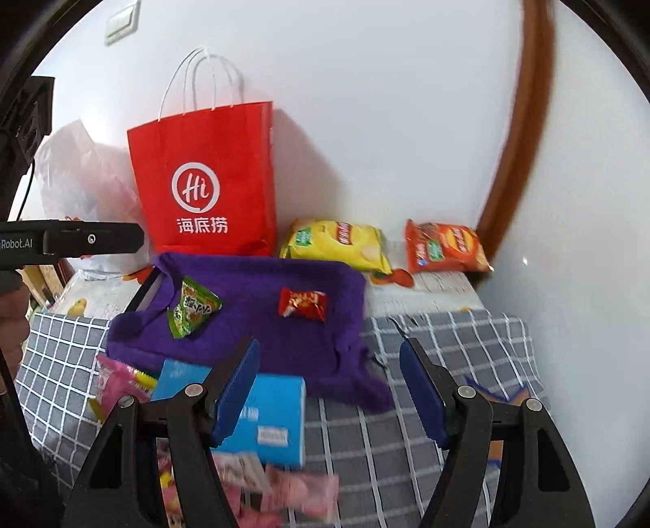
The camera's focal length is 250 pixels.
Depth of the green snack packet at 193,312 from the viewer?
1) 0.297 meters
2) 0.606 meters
1) 0.297 meters
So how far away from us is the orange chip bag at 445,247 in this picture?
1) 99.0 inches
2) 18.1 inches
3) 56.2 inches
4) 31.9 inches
2) 18.1 inches
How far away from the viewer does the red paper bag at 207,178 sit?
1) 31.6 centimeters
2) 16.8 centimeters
1) 31.6 centimeters
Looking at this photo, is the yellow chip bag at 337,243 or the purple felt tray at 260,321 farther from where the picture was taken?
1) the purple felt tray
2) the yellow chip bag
2) the yellow chip bag
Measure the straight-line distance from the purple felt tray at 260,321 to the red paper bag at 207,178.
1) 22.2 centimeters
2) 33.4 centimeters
1) 22.2 centimeters
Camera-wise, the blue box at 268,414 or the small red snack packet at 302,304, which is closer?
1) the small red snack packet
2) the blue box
2) the blue box
